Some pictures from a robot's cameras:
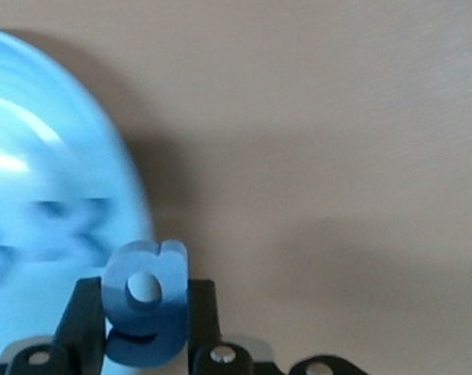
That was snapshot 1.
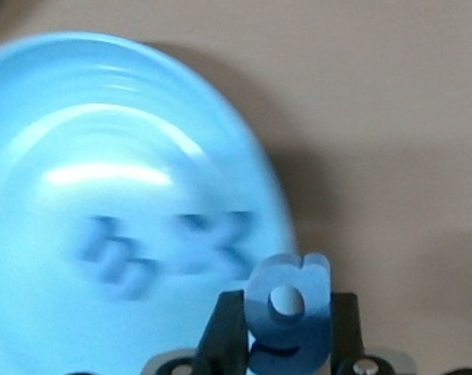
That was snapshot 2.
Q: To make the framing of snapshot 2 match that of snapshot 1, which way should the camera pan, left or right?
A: right
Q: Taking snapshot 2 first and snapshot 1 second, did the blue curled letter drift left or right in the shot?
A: left
